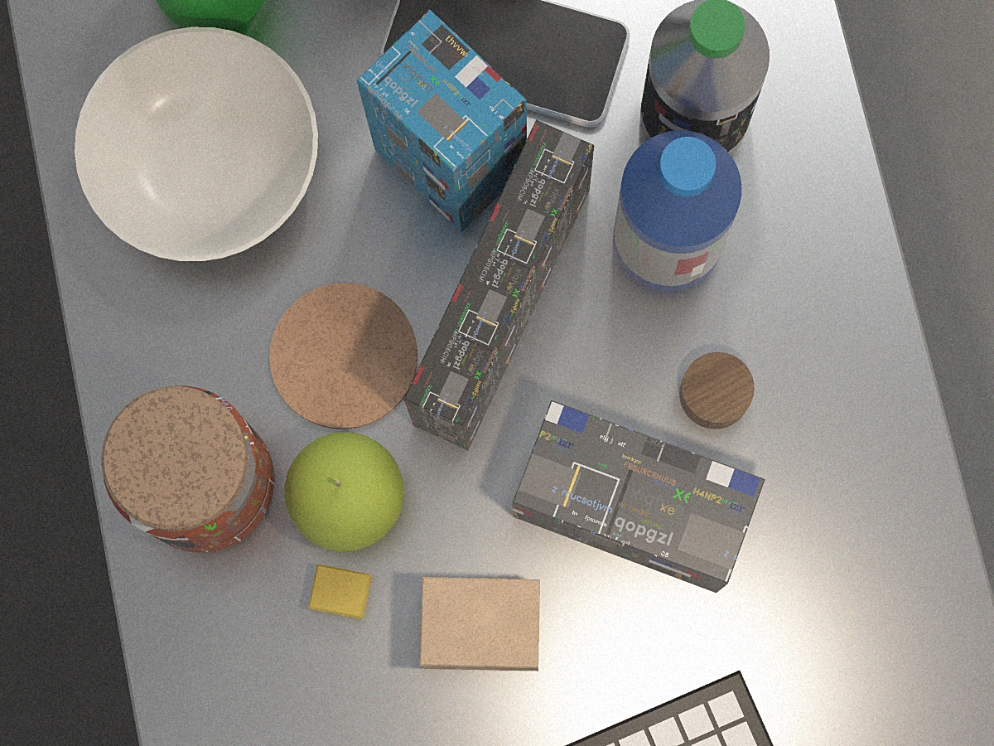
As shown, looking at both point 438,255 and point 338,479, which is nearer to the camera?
point 338,479

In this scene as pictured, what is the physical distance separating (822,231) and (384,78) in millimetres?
299

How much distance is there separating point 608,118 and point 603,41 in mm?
49

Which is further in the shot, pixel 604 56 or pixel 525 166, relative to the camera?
pixel 604 56

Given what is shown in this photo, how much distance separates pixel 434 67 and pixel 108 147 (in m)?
0.237

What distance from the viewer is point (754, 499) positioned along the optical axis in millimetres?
1116

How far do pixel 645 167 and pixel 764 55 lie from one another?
99mm

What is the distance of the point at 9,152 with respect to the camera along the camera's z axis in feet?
6.841

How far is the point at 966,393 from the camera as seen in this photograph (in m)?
1.787

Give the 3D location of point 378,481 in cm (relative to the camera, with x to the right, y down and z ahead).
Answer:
(-6.9, 6.3, 113.6)

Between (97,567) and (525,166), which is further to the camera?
(97,567)

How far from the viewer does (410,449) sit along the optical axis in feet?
3.932

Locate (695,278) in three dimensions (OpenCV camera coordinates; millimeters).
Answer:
(120, -57, 1193)

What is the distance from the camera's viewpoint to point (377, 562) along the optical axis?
1186 millimetres

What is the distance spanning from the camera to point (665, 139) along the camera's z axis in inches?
43.53

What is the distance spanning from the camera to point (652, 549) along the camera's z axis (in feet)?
3.647

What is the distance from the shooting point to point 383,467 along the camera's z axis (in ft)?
3.748
